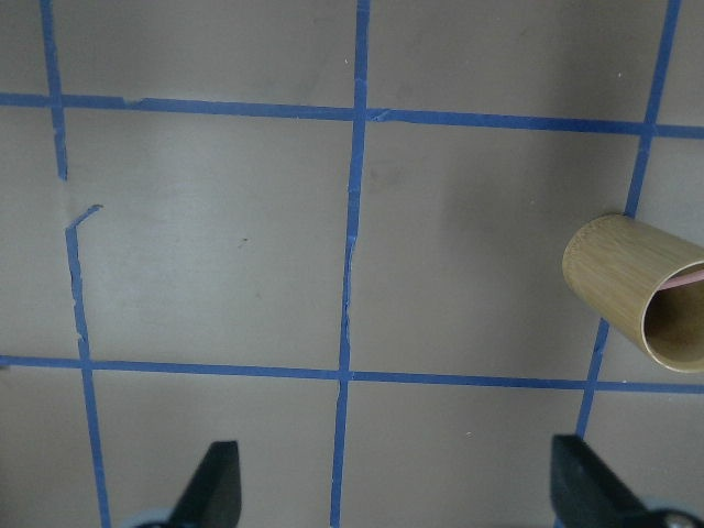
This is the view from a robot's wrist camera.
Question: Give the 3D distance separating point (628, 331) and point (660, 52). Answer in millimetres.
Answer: About 224 millimetres

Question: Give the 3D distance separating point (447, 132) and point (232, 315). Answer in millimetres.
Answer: About 247 millimetres

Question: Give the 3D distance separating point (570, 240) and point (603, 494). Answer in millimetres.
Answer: About 362 millimetres

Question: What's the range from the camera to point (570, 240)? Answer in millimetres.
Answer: About 445 millimetres

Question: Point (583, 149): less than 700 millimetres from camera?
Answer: Yes

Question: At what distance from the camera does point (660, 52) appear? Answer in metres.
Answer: About 0.398 metres

